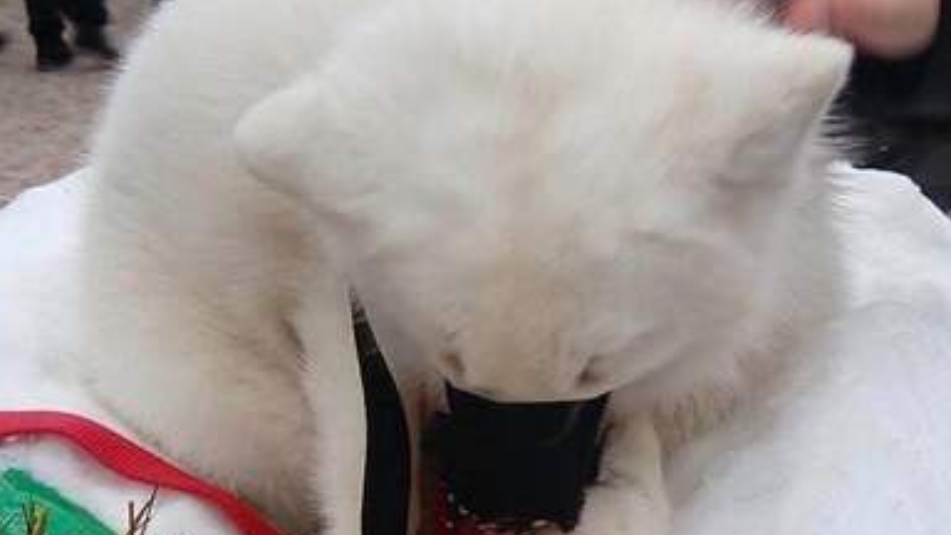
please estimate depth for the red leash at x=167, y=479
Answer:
Approximately 41.4 inches
